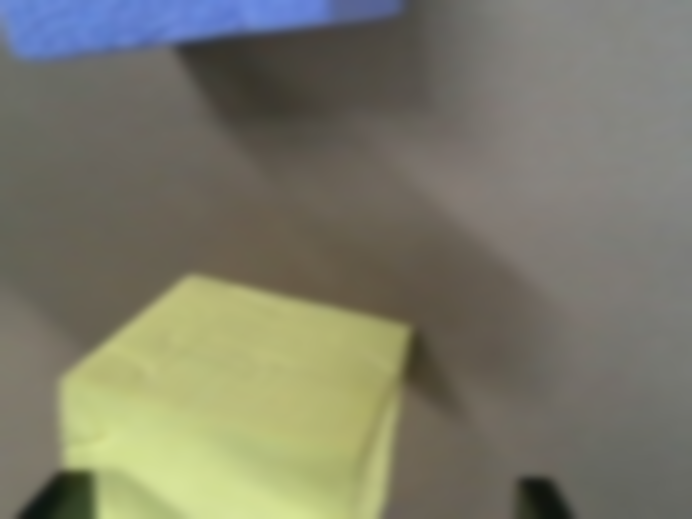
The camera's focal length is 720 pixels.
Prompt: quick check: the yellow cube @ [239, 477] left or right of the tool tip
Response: For the yellow cube @ [239, 477], it's left.

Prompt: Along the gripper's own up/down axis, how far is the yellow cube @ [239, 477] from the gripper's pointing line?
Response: Just 0.7 in up.

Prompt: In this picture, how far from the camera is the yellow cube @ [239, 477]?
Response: The yellow cube @ [239, 477] sits about 5.5 in away.

